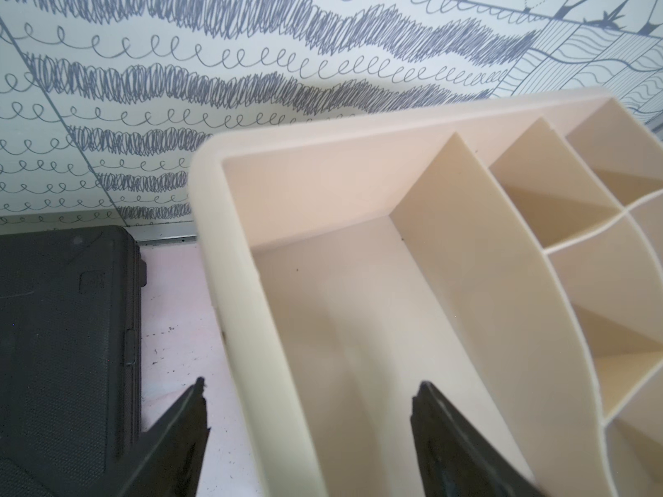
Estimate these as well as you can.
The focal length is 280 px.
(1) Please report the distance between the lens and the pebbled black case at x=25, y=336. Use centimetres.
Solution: The depth is 20.5 cm.
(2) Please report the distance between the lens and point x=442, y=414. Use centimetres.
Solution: The depth is 8.0 cm.
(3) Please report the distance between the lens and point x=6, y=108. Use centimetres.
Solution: The depth is 18.6 cm.
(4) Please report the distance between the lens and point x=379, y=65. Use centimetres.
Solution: The depth is 24.8 cm.
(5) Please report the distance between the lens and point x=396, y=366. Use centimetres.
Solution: The depth is 15.5 cm.
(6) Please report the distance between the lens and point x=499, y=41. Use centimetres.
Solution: The depth is 26.4 cm.
